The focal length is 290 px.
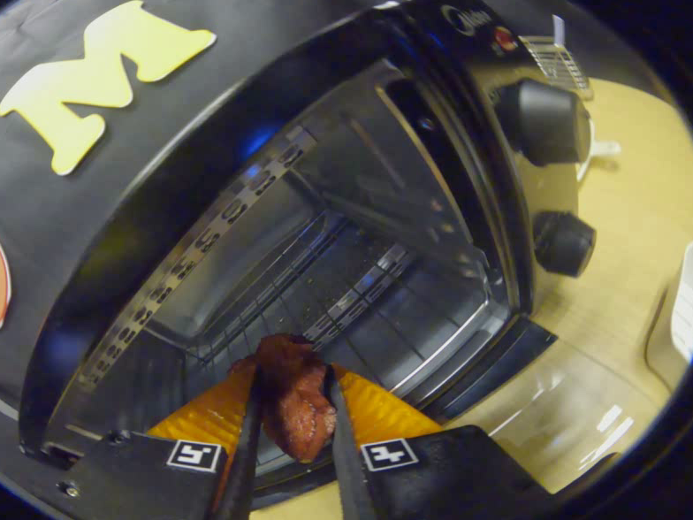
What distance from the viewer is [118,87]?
0.249 metres

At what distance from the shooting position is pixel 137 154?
0.308 metres

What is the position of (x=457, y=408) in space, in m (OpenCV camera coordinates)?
(0.072, 0.101, 0.140)

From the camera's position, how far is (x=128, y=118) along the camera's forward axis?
0.922ft

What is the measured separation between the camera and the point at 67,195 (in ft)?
0.862

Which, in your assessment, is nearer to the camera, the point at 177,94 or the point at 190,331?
the point at 190,331

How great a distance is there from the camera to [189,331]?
261 mm

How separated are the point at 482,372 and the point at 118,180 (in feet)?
1.615

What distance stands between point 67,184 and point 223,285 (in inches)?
13.22

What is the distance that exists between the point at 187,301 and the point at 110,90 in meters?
0.413

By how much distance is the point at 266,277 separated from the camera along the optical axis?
0.275 m

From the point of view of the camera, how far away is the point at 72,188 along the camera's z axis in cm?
26.5

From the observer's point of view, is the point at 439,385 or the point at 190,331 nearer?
the point at 439,385

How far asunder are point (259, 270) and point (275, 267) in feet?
0.062

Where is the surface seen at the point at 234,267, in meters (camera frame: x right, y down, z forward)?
(-0.114, 0.009, 0.276)

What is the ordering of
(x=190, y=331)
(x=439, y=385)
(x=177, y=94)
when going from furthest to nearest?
(x=177, y=94) → (x=190, y=331) → (x=439, y=385)

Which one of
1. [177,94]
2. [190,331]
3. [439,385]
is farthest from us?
[177,94]

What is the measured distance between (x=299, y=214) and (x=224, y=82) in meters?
0.300

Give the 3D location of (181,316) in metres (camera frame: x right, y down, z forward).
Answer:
(-0.170, 0.069, 0.257)

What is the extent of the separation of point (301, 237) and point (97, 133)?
38.0 cm

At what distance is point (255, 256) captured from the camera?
28.2 centimetres

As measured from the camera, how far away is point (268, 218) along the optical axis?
0.903 ft
